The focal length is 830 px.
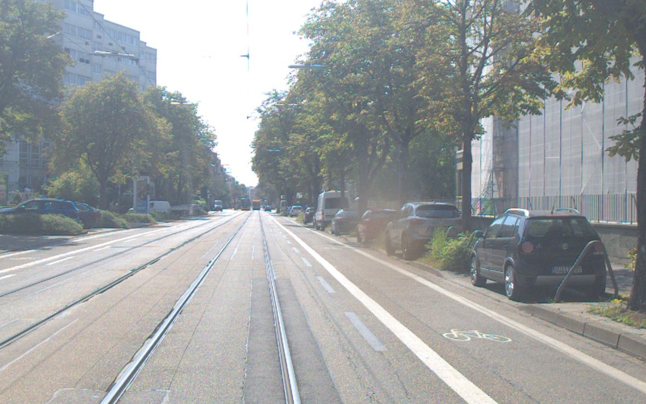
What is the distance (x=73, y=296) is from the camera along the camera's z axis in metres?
13.4

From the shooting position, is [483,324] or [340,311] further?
[340,311]

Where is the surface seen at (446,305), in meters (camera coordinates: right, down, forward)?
(1.95, 1.56, 13.31)

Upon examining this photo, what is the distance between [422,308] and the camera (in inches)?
505

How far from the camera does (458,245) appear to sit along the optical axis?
20.1 meters

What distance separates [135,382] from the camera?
734 cm

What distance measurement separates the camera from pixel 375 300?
1336cm

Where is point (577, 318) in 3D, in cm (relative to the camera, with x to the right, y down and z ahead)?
(342, 149, 1135)

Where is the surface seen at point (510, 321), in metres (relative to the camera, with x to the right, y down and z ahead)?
(2.60, 1.58, 11.68)

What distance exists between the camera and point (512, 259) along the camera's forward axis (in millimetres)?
15081

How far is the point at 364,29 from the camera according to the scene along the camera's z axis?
30.4 meters

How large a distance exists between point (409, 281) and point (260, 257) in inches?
287

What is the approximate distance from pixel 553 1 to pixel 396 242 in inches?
461

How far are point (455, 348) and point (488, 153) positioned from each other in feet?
163

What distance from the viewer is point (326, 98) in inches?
1750

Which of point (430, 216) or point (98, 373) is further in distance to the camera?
point (430, 216)

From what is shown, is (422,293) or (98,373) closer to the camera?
(98,373)

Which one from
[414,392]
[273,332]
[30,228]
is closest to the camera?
[414,392]

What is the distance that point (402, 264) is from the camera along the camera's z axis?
2189cm

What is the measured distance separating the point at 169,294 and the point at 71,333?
436cm

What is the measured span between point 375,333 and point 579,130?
3635cm

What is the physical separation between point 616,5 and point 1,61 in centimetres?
2868

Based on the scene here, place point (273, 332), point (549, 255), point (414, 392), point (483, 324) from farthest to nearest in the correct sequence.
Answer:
point (549, 255)
point (483, 324)
point (273, 332)
point (414, 392)
